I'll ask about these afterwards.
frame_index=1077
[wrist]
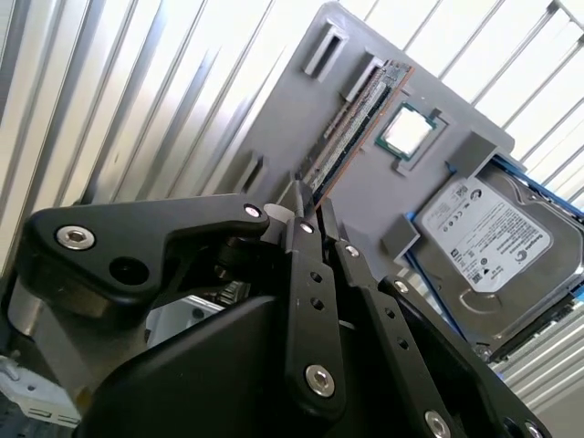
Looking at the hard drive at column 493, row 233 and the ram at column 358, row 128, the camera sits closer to the ram.
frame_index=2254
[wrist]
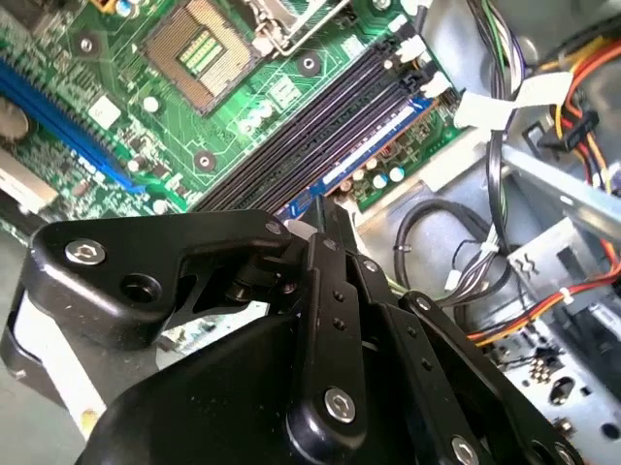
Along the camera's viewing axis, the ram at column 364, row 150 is 0.184 metres out.
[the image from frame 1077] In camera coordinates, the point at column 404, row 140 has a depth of 0.292 metres.
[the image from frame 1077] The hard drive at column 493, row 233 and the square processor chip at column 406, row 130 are 0.101 metres apart.
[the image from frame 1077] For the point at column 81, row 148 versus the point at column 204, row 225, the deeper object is the point at column 81, row 148.
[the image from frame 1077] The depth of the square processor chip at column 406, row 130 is 0.288 metres.
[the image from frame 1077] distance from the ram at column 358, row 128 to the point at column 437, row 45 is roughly 0.191 metres
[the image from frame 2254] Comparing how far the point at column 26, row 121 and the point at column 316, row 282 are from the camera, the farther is the point at column 26, row 121.
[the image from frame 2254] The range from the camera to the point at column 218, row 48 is 0.185 metres.
